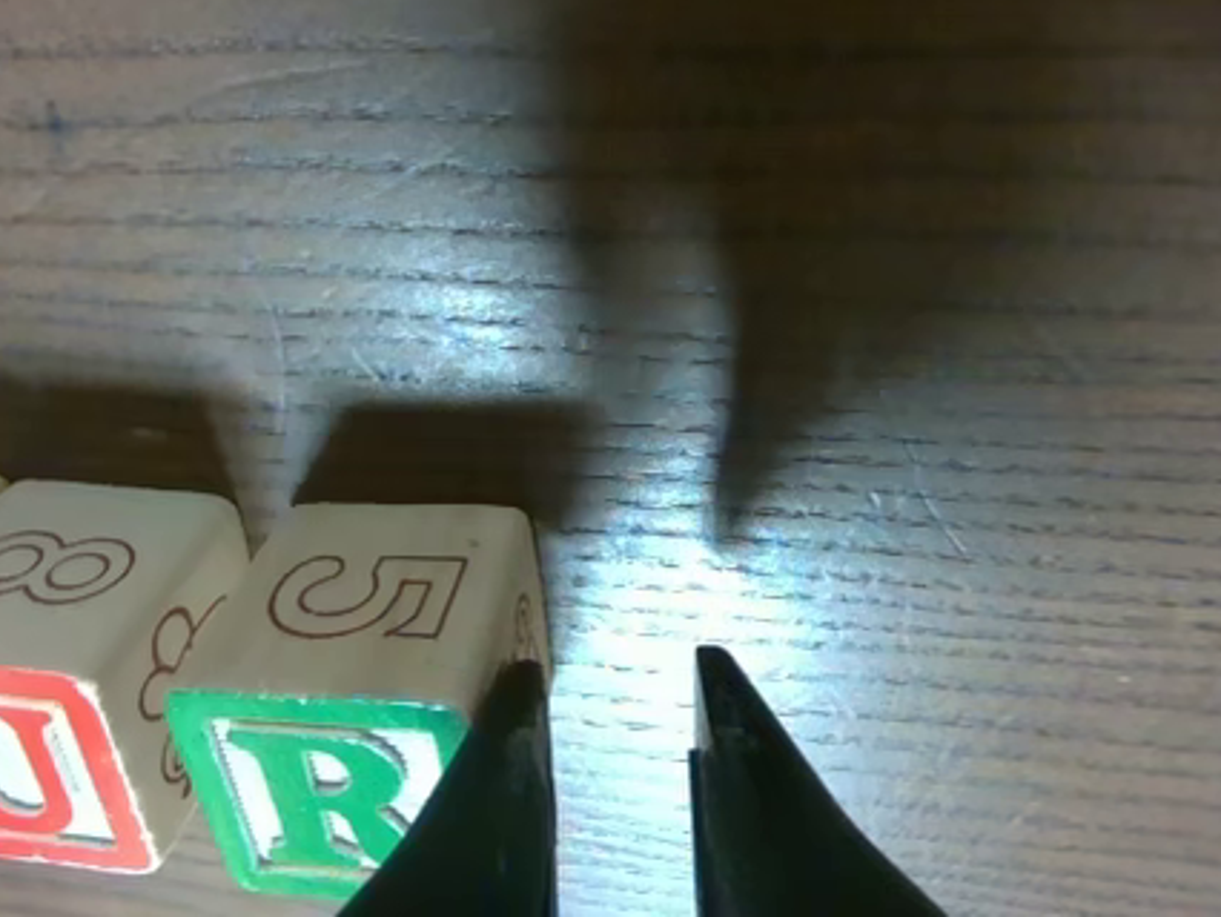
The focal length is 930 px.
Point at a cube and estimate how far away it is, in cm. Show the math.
Position in the image: (379, 620)
Opposite edges: (215, 832), (485, 508)
Size in pixels = √((485 − 215)² + (832 − 508)²) = 422 px
Actual size ≈ 4.3 cm
Distance from the camera = focal length × actual size / size in pixels = 930 × 4.3 / 422 = 9.5 cm
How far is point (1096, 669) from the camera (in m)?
0.107
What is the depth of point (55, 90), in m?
0.091
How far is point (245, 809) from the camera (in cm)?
9.2
